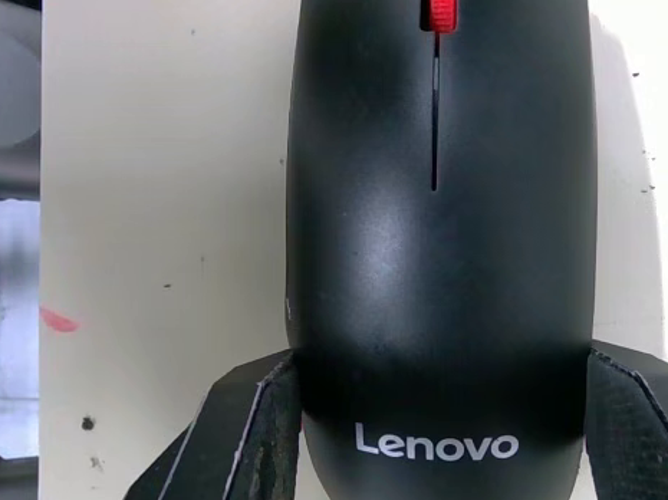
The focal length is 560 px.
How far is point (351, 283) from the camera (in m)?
0.09
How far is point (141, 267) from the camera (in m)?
0.14
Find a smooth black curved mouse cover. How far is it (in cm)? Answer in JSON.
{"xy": [443, 150], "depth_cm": 8.4}
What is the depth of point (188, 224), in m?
0.14
